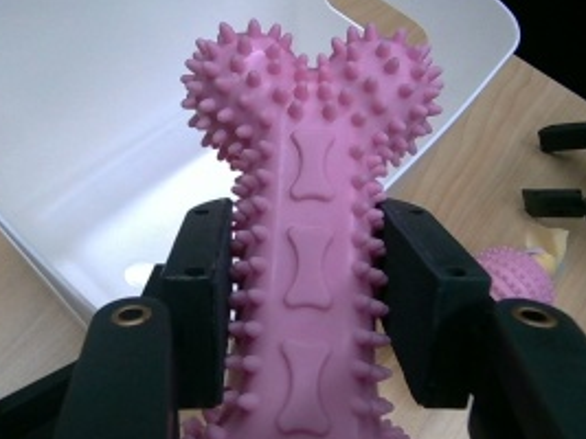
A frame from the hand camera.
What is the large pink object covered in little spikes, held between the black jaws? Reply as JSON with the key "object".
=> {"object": "dog chew toy"}
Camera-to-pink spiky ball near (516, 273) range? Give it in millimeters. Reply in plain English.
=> The estimated depth of the pink spiky ball near (516, 273) from the camera is 288 mm.
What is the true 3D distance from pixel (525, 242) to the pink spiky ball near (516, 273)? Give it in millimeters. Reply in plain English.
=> The straight-line distance between pixel (525, 242) and the pink spiky ball near (516, 273) is 97 mm.
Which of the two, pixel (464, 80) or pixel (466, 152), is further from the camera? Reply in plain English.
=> For pixel (464, 80) versus pixel (466, 152), the deeper object is pixel (466, 152).
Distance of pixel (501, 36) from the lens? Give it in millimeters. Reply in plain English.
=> Pixel (501, 36) appears at a camera distance of 257 mm.
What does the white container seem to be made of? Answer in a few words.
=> Smooth white plastic
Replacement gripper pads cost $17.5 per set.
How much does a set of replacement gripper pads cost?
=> A set of replacement gripper pads costs $17.5.
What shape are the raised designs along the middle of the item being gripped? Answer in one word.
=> Bone
